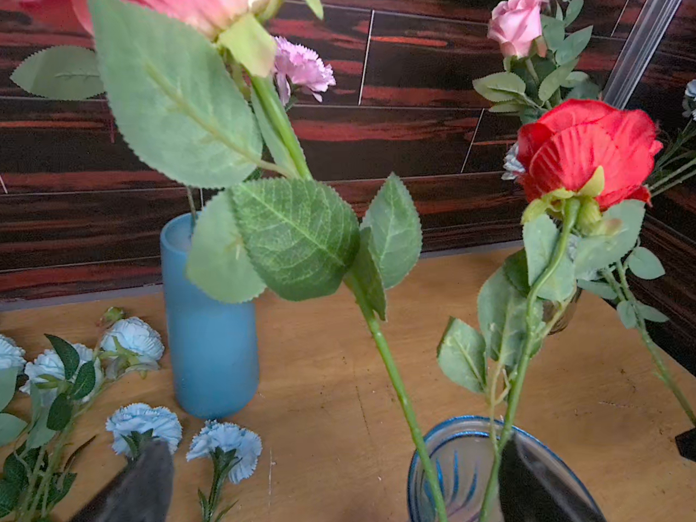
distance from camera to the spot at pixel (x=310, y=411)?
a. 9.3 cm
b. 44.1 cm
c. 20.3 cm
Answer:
b
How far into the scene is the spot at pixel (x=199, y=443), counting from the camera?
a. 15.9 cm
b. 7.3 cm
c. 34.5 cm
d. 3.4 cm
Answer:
c
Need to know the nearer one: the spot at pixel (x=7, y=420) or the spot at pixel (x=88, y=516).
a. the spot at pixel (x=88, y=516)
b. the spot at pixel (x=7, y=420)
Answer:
a
